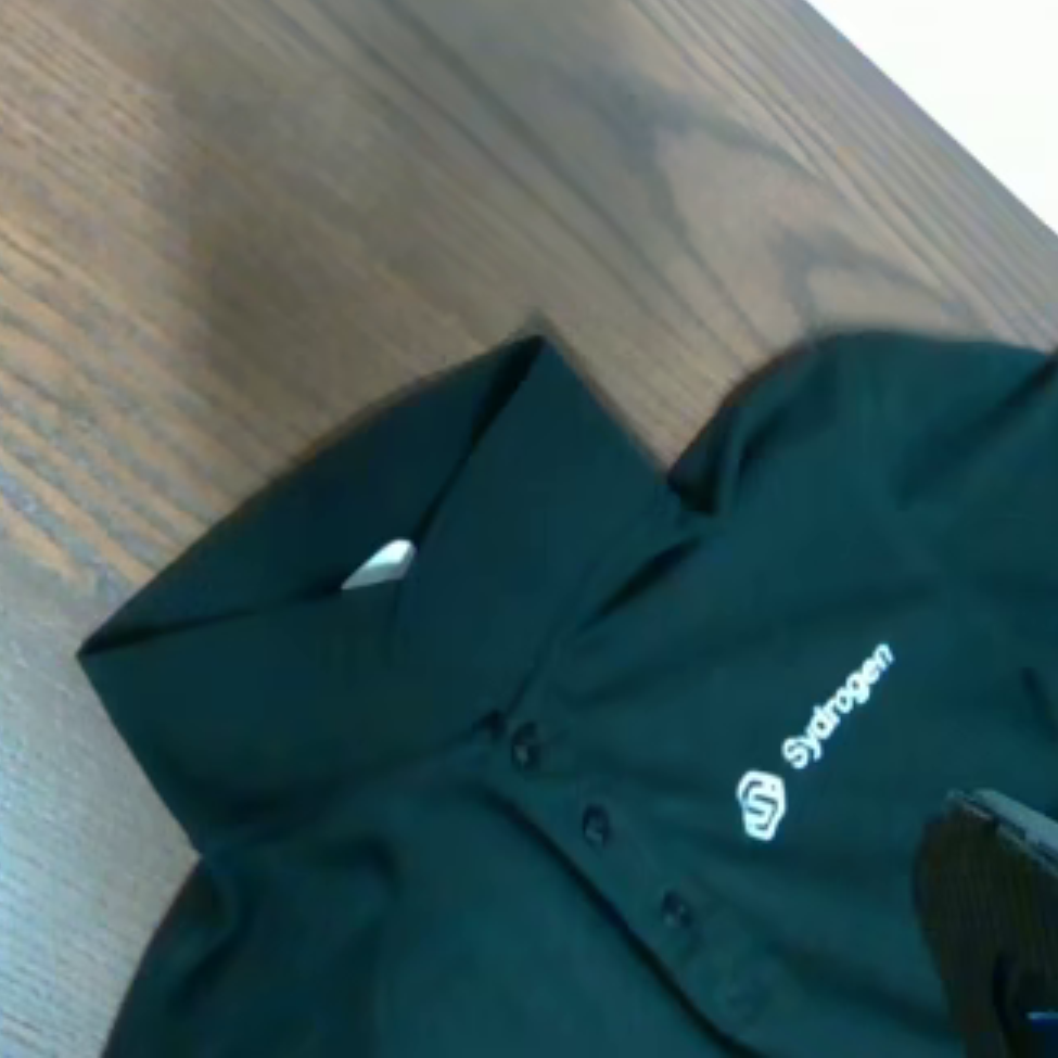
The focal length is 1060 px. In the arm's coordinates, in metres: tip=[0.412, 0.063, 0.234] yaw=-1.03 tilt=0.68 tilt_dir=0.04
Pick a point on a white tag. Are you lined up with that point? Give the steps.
White tag: pixel (389, 564)
Where the gripper would land if lowered straight down: (136, 679)
Offset right in the picture ≈ 0.080 m
Offset up in the picture ≈ 0.036 m
Picture right, in the arm's axes = (cos(yaw), sin(yaw)) = (cos(-1.03), sin(-1.03)) = (0.515, -0.857)
Picture up, in the arm's axes = (-sin(yaw), cos(yaw)) = (0.857, 0.515)
Move = offset right · picture right + offset up · picture up = 0.080 · (0.515, -0.857) + 0.036 · (0.857, 0.515) = (0.072, -0.050) m
New position = tip + move = (0.412, 0.063) + (0.072, -0.050) = (0.484, 0.013) m
Length of the move = √(0.072² + (-0.050)²) = 0.088 m
Lined up (within 0.02 m)? 0.088 ≥ 0.02, so no
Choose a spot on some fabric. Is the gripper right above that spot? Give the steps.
Fabric: pixel (555, 776)
Where the gripper would land if lowered straight down: (136, 679)
Offset right in the picture ≈ 0.138 m
Offset up in the picture ≈ -0.034 m
Picture right, in the arm's axes = (cos(yaw), sin(yaw)) = (cos(-1.03), sin(-1.03)) = (0.515, -0.857)
Picture up, in the arm's axes = (-sin(yaw), cos(yaw)) = (0.857, 0.515)
Move = offset right · picture right + offset up · picture up = 0.138 · (0.515, -0.857) + (-0.034) · (0.857, 0.515) = (0.042, -0.136) m
New position = tip + move = (0.412, 0.063) + (0.042, -0.136) = (0.454, -0.073) m
Length of the move = √(0.042² + (-0.136)²) = 0.142 m
Lined up (within 0.02 m)? 0.142 ≥ 0.02, so no
